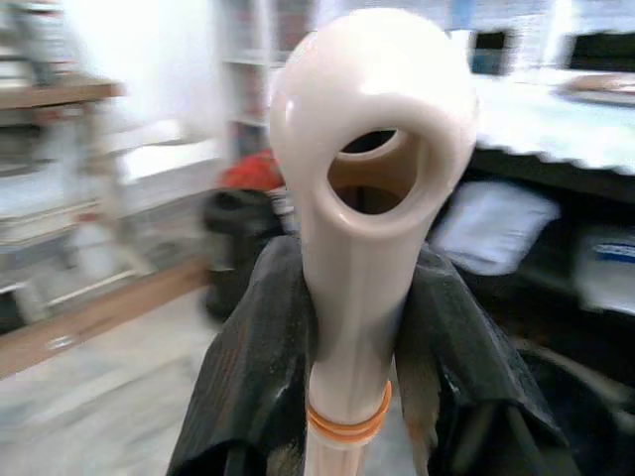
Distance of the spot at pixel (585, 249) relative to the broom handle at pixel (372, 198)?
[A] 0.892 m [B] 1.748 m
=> [A]
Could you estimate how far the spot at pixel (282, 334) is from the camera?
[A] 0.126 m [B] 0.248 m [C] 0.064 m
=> [C]
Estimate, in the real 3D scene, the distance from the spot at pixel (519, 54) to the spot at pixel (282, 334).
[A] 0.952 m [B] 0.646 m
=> [A]
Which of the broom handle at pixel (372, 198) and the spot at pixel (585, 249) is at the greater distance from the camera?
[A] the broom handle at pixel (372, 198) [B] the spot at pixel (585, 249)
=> [B]
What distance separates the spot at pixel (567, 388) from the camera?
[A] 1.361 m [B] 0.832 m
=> [B]
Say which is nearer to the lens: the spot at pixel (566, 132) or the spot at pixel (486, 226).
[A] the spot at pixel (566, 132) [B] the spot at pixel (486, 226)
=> [A]
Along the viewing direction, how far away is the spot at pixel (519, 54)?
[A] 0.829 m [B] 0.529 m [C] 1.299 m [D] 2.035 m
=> [A]
